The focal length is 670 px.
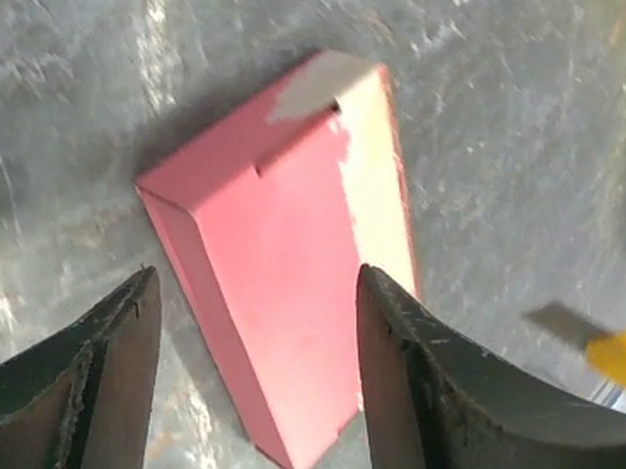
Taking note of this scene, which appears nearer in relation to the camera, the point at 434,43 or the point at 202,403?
the point at 202,403

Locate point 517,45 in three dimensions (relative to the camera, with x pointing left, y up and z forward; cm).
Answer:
(-9.7, 9.0, 32.1)

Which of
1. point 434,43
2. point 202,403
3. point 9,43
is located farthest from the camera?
point 434,43

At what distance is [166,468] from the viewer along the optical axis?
227 millimetres

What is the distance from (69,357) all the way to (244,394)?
0.444ft

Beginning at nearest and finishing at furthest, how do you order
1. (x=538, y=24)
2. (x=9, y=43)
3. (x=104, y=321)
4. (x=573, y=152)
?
(x=104, y=321)
(x=9, y=43)
(x=538, y=24)
(x=573, y=152)

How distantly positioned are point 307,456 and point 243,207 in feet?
0.365

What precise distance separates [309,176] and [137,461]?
9.7 cm

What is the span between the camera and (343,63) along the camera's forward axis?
0.686ft

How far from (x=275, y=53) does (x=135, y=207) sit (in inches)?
2.53

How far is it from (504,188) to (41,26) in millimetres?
272

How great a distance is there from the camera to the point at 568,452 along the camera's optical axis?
0.160 feet

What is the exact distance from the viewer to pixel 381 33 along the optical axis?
0.239m

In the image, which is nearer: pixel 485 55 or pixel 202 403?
pixel 202 403

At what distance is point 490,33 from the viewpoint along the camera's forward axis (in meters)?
0.297

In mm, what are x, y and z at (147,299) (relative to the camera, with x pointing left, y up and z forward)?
(32, -12, 128)

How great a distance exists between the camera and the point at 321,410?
0.239 m

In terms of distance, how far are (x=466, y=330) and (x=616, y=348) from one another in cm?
19.7

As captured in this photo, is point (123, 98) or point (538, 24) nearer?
point (123, 98)

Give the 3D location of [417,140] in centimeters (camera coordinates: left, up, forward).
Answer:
(-4.3, 3.9, 27.9)

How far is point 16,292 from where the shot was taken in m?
0.161

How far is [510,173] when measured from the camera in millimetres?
362

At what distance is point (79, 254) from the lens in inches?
6.77
